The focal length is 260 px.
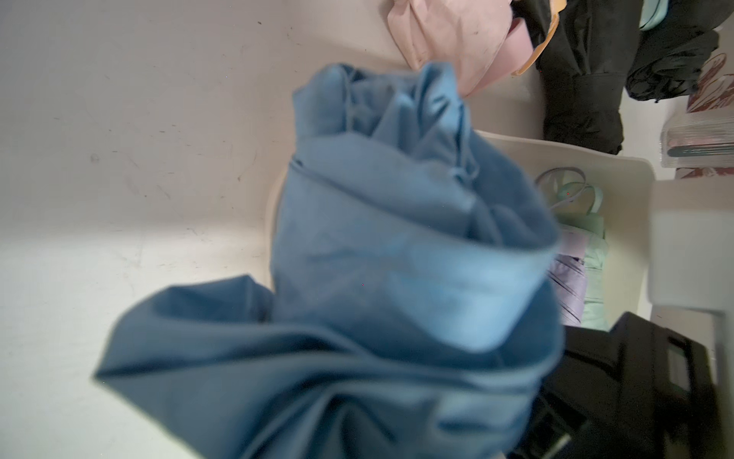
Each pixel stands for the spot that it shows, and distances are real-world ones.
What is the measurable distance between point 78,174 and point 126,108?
1.47 inches

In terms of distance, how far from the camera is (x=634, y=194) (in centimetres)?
24.7

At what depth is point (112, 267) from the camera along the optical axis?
5.27 inches

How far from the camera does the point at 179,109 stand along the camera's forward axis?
0.14 meters

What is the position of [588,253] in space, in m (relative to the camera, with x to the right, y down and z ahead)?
(0.220, 0.026, 0.250)

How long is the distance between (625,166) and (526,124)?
90 millimetres

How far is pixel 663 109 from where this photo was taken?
410 millimetres

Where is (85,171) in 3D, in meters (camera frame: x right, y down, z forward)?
(-0.135, -0.024, 0.125)

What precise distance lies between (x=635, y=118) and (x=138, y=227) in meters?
0.58

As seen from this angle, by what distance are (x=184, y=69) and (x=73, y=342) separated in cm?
14.4

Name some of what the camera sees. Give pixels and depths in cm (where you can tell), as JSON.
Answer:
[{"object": "loose blue umbrella", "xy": [396, 259]}, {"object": "lilac umbrella", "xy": [568, 285], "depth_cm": 23.3}, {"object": "storage box", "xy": [557, 146]}]

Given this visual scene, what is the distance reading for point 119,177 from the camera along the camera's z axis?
131 mm

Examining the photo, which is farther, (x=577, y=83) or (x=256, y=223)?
(x=577, y=83)

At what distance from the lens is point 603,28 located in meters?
0.21

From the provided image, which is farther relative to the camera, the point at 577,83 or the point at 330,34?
the point at 577,83

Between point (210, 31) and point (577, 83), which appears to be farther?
point (577, 83)

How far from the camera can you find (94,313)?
13.3 cm

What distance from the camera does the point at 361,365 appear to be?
0.06 meters
